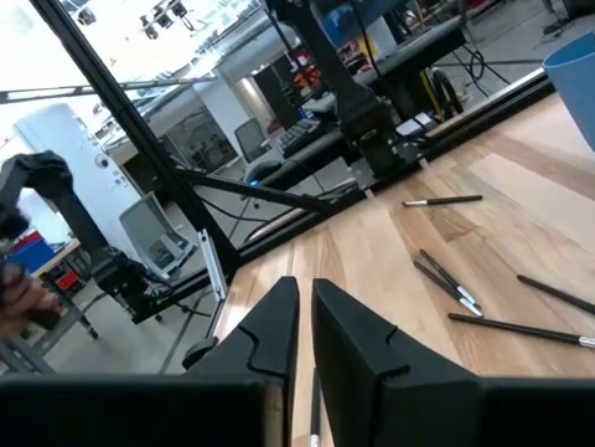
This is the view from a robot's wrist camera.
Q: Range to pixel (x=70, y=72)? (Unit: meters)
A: 3.559 meters
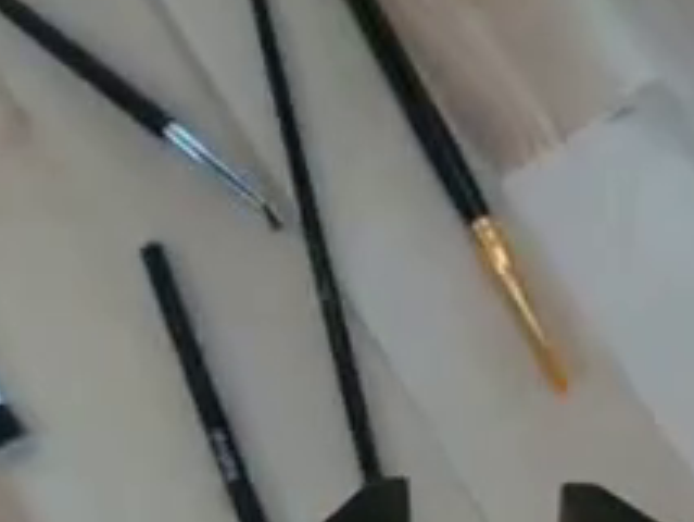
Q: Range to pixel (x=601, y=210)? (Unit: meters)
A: 0.240 meters
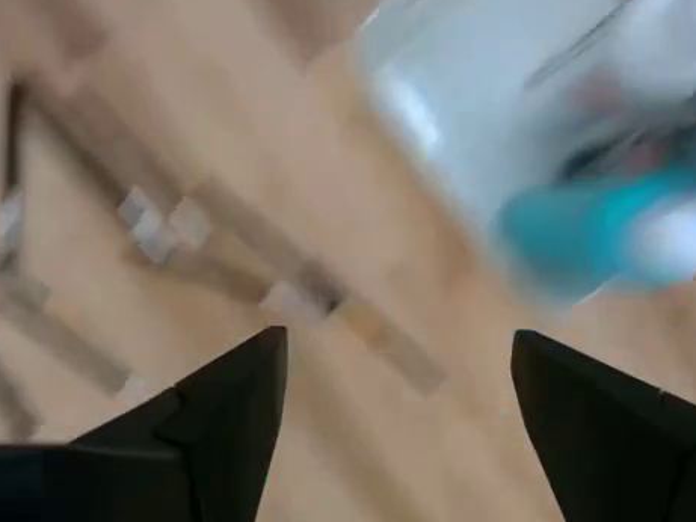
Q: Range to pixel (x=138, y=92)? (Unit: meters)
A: 0.339 meters
